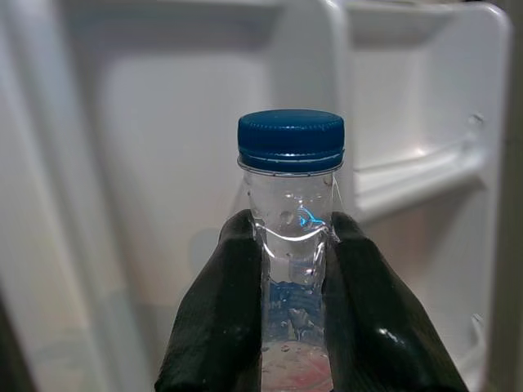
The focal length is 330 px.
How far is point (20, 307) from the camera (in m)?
0.159
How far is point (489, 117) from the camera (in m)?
0.274
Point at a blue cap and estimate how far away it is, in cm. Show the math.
Location: (292, 139)
Opposite edges: (238, 142), (344, 142)
Span in pixels = 344 - 238 = 106 px
Physical span ≈ 2.6 cm
Depth = focal length · physical span / span in pixels = 330 · 2.6 / 106 = 8.1 cm
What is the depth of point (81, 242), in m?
0.161
